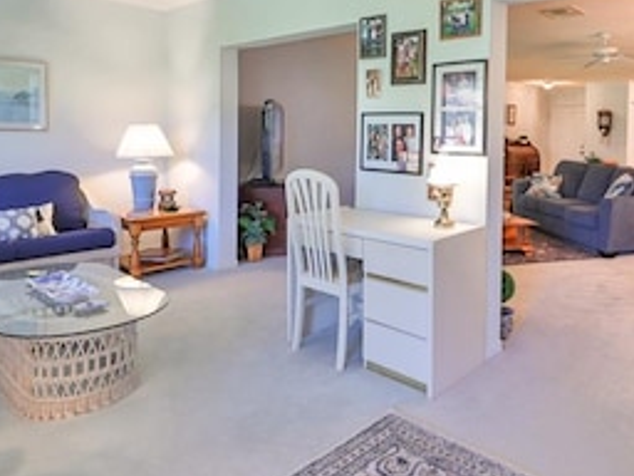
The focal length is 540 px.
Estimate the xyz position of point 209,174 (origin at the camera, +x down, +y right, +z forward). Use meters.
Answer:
(-0.62, -0.84, 5.19)

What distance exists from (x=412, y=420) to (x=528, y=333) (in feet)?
3.87

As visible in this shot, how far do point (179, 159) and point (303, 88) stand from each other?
1.52 meters

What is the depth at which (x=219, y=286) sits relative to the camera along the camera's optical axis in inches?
187

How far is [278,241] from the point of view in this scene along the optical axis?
5704mm

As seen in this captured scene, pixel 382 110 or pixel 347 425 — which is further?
pixel 382 110

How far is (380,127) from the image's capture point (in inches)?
133

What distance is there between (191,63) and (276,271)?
79.4 inches

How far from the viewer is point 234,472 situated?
226cm

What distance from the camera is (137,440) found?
2.57m

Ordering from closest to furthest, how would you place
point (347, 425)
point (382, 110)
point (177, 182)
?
point (347, 425)
point (382, 110)
point (177, 182)

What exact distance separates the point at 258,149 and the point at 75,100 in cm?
162

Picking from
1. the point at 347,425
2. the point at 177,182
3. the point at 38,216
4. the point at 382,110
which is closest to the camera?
the point at 347,425

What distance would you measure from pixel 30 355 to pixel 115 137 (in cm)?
299

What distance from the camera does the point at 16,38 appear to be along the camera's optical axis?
15.6ft

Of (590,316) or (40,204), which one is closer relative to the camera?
(590,316)

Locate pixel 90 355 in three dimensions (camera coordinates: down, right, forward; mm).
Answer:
(455, -882, 2797)

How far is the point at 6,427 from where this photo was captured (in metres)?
2.79

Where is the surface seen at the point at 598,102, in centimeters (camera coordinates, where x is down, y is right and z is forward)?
(-255, 534, 898)

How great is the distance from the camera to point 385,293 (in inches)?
110

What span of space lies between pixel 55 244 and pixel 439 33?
305 centimetres

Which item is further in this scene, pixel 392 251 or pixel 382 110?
pixel 382 110

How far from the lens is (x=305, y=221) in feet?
10.1
